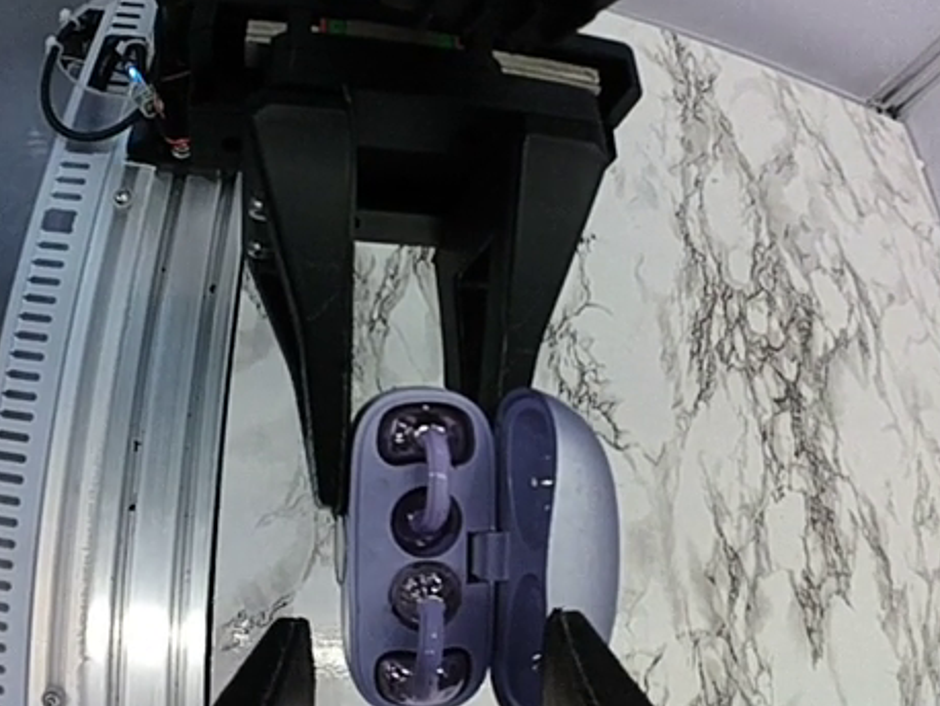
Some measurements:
Is the charging case at (526, 546) positioned less than 5 centimeters from the arm's fingertips? Reply YES or NO.
YES

